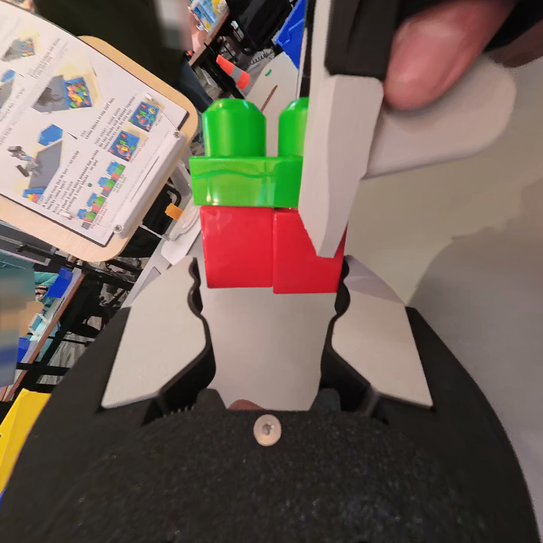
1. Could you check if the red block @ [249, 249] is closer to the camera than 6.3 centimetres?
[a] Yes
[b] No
[b] No
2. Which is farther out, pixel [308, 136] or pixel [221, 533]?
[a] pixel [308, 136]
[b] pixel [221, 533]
[a] pixel [308, 136]
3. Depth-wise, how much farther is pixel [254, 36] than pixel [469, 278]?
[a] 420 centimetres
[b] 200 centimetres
[b] 200 centimetres
